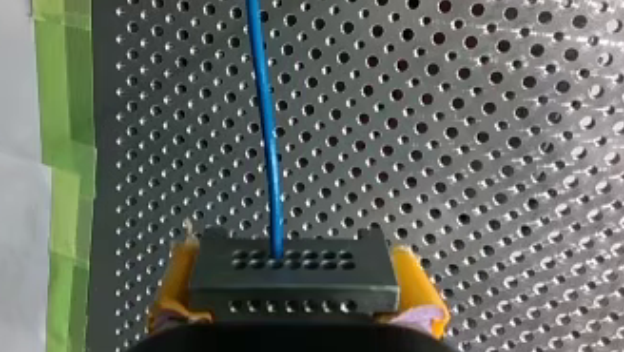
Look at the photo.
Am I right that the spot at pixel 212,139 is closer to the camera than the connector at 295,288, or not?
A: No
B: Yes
A
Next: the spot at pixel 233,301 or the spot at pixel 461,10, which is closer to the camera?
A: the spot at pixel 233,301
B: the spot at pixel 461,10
A
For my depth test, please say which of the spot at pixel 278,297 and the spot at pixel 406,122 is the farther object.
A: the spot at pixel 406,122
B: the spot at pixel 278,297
A
